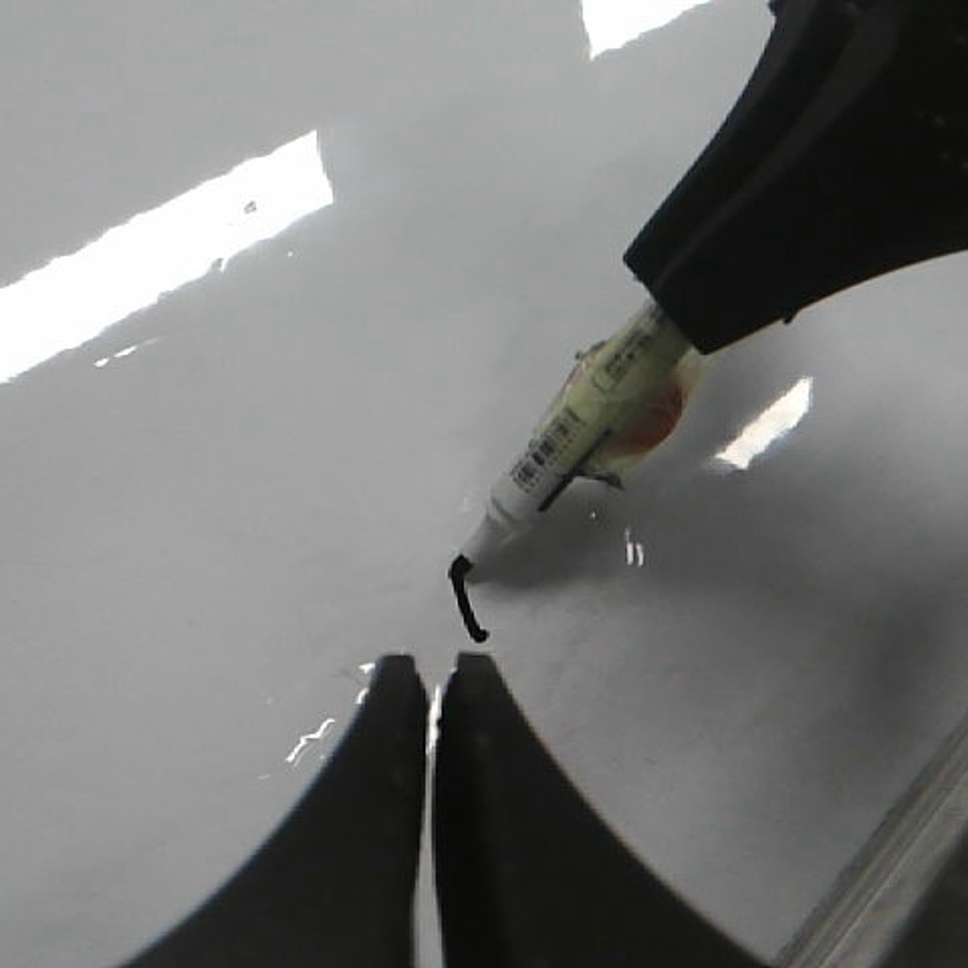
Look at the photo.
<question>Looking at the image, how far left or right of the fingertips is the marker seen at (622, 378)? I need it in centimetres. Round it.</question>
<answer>5 cm to the right</answer>
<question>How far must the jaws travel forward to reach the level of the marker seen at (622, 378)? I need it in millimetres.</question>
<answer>120 mm</answer>
